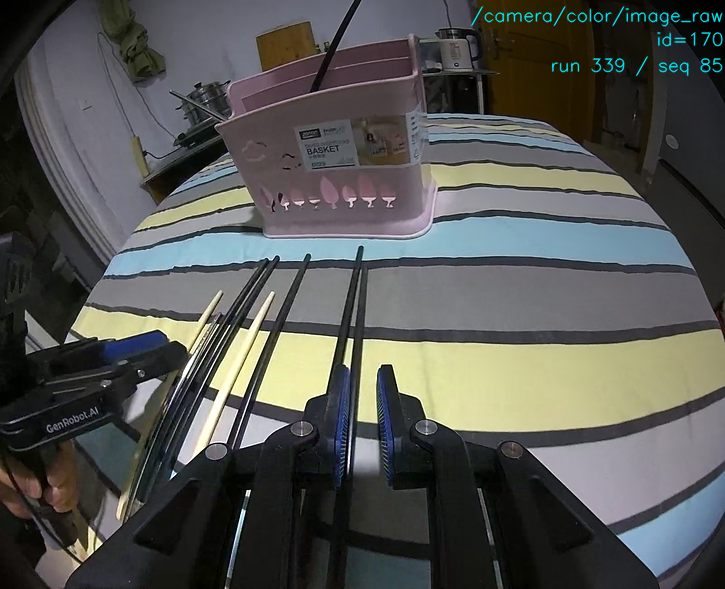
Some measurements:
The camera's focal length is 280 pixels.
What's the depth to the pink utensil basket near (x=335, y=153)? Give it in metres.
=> 0.156
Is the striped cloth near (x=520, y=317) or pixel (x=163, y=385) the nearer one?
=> striped cloth near (x=520, y=317)
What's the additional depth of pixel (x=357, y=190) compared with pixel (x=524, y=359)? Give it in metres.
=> 0.058
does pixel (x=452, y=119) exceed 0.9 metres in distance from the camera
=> Nope
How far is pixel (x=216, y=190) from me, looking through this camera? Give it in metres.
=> 0.344
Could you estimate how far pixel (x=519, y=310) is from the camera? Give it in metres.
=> 0.133
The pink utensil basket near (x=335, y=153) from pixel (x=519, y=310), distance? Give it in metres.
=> 0.142
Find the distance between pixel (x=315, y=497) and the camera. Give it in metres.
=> 0.099
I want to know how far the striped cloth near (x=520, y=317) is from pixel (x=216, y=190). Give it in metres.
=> 0.403
